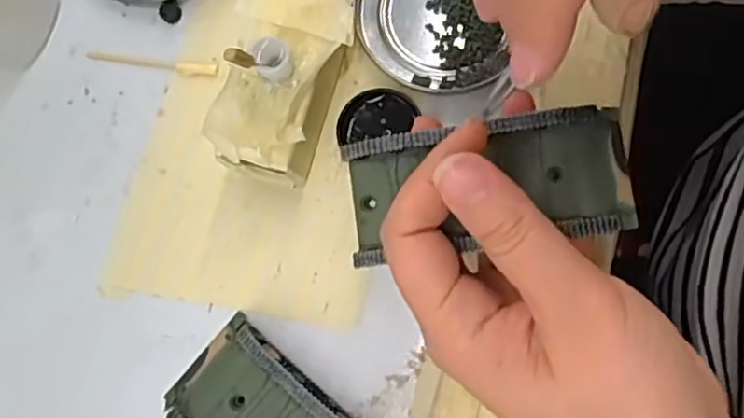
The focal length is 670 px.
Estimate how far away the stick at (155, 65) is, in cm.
29.6
